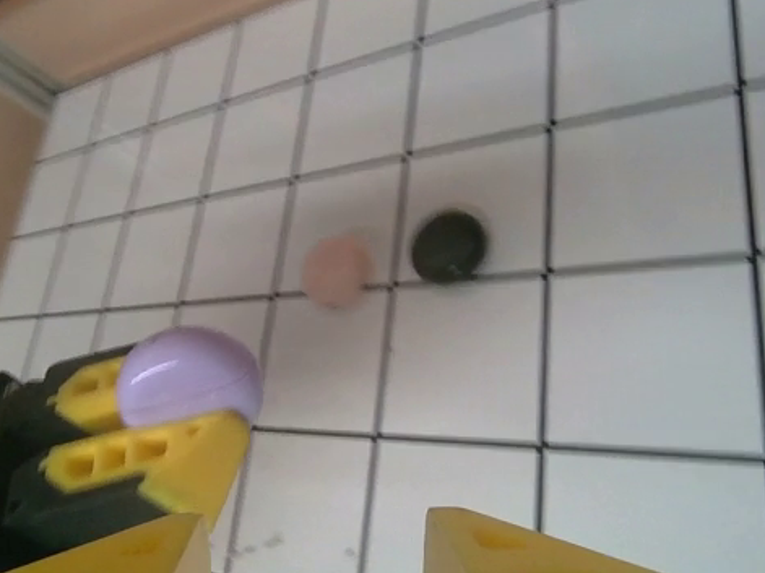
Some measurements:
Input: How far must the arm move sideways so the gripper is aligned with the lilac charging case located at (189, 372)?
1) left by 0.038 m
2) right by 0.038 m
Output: 1)
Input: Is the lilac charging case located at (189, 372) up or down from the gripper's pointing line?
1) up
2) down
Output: 2)
